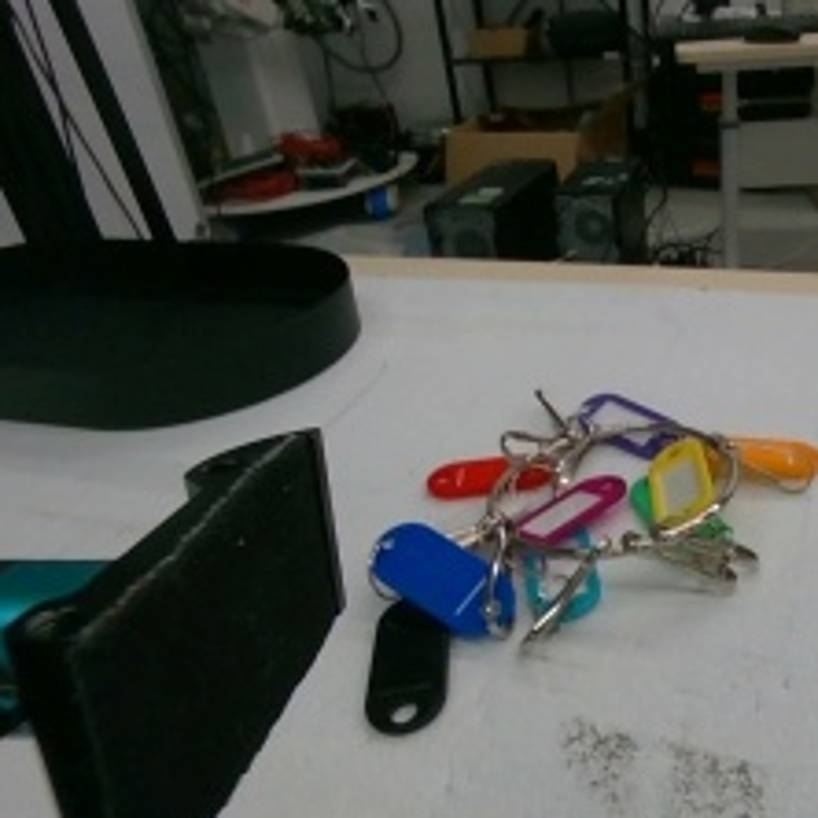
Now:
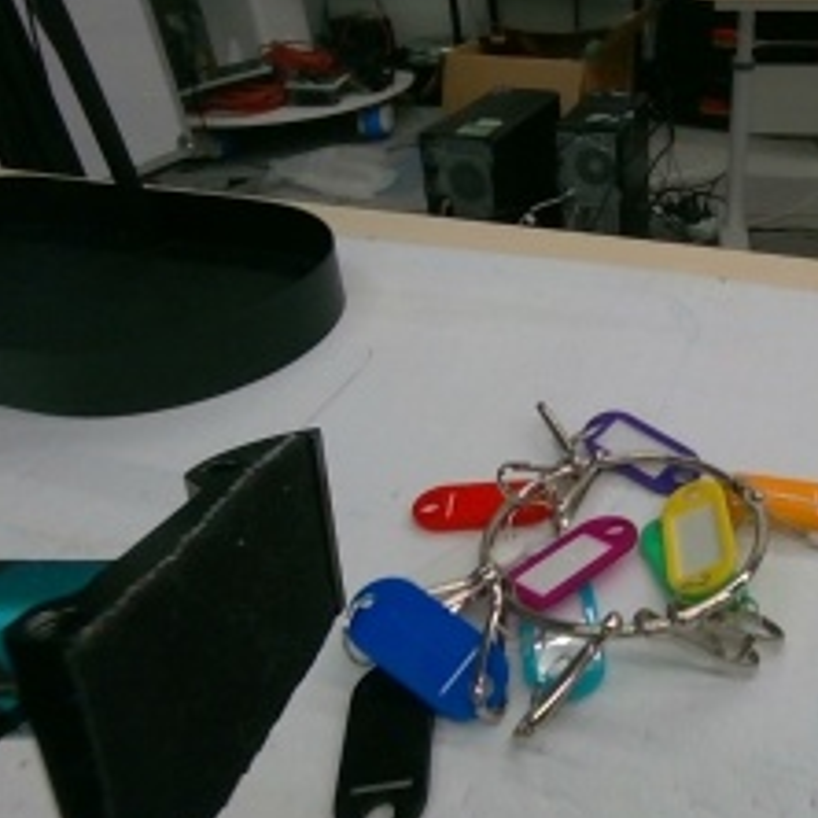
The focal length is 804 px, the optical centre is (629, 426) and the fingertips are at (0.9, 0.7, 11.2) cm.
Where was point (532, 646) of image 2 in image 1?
[535, 578]
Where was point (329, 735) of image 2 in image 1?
[360, 656]
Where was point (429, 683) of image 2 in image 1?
[445, 607]
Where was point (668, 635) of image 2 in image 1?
[653, 554]
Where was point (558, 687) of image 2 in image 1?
[557, 601]
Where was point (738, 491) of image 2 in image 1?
[715, 446]
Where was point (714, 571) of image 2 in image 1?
[693, 506]
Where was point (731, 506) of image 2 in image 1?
[709, 458]
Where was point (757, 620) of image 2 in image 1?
[733, 546]
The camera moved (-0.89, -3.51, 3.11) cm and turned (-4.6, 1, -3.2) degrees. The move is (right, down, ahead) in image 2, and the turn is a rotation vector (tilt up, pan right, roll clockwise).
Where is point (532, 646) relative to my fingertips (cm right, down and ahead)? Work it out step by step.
Same point in image 1: (535, 578)
Lens distortion: small
Without the rotation = (535, 578) rotated by (4.6, -1, 3.2) degrees = (515, 507)
Shift in y = 507 - 646 = -139 px
Pixels from centre = 507 - 426 = 81 px
Depth = (focal length * move down - pixels from centre * move ahead) / shift = (804 * (-3.51) - 81 * 3.11) / (-139) = (-2822.04 - 251.91) / (-139) = -3073.95 / (-139) = 22.1 cm
Right of the camera = (x - centre x) * depth / focal length = (532 - 629) * 22.1 / 804 = -2.7 cm
Down from the camera = (y - centre y) * depth / focal length = (646 - 426) * 22.1 / 804 = 6.0 cm
Offset = (right, down, depth) - fingertips = (-2.7, 6.0, 22.1) - (0.9, 0.7, 11.2) = (-3.6, 5.3, 10.9) cm
Would the fingertips close on that exact spot? no
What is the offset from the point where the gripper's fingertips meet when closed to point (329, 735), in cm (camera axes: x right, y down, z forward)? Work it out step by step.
Same point in image 1: (360, 656)
Lens distortion: small
Without the rotation = (360, 656) rotated by (4.6, -1, 3.2) degrees = (339, 573)
Shift in y = 573 - 735 = -162 px
Pixels from centre = 573 - 426 = 147 px
Depth = (focal length * move down - pixels from centre * move ahead) / shift = (804 * (-3.51) - 147 * 3.11) / (-162) = (-2822.04 - 457.17) / (-162) = -3279.21 / (-162) = 20.2 cm
Right of the camera = (x - centre x) * depth / focal length = (329 - 629) * 20.2 / 804 = -7.5 cm
Down from the camera = (y - centre y) * depth / focal length = (735 - 426) * 20.2 / 804 = 7.8 cm
Offset = (right, down, depth) - fingertips = (-7.5, 7.8, 20.2) - (0.9, 0.7, 11.2) = (-8.4, 7.1, 9.0) cm
Would the fingertips close on that exact spot? no
